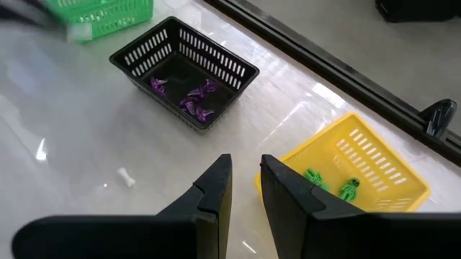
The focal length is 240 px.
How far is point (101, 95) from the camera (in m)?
0.319
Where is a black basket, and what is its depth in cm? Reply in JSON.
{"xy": [173, 55], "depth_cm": 35.7}
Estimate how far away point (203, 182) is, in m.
0.076
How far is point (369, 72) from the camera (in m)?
1.602
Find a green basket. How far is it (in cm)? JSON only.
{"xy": [111, 14], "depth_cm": 34.6}
